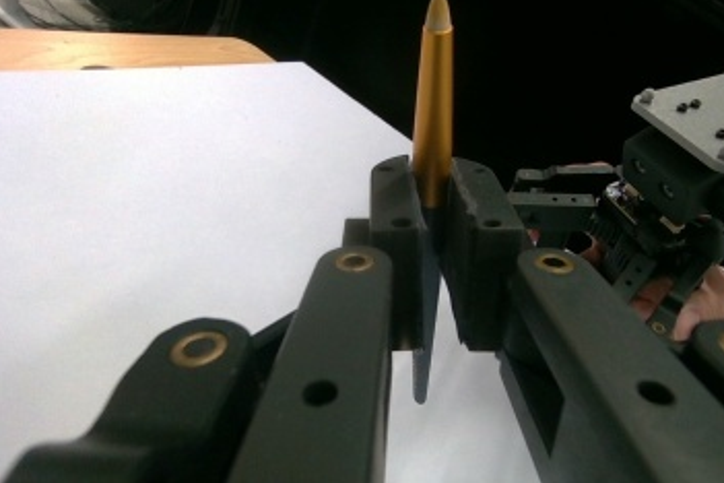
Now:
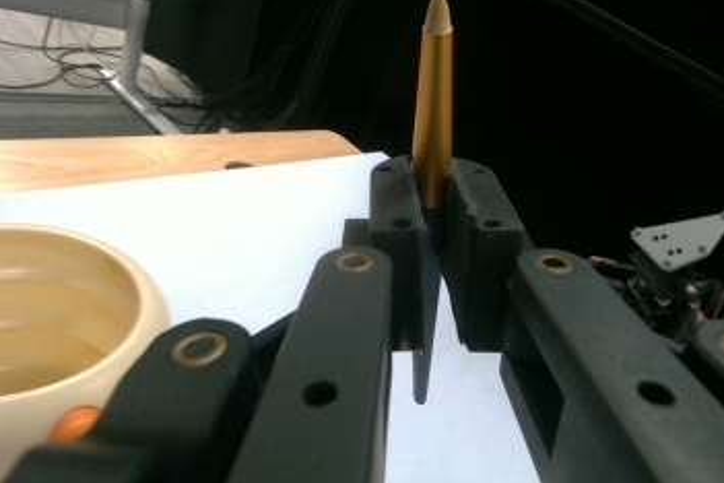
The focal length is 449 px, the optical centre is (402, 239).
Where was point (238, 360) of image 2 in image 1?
on the gripper
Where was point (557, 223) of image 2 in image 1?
[511, 150]
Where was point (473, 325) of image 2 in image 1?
on the gripper
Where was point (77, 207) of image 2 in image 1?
out of view
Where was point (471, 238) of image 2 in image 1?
on the gripper
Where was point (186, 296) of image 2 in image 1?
out of view
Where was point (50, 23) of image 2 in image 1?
out of view
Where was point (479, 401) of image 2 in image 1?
hidden
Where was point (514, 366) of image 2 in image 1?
on the gripper
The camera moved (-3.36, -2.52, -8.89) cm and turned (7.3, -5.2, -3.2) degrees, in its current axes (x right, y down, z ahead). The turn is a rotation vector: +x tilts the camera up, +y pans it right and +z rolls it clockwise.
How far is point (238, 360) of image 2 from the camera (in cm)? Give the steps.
In image 1: it moves with the camera, so can't triangulate
Depth ~ 5.8 cm
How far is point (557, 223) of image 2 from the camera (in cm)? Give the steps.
In image 1: (511, 150)
Lens distortion: small
Corrected for the turn = (511, 150) rotated by (-7.3, 5.2, 3.2) degrees = (556, 214)
Disparity in y = 214 - 223 = -9 px, too small to triangulate
Depth ~ 141.3 cm
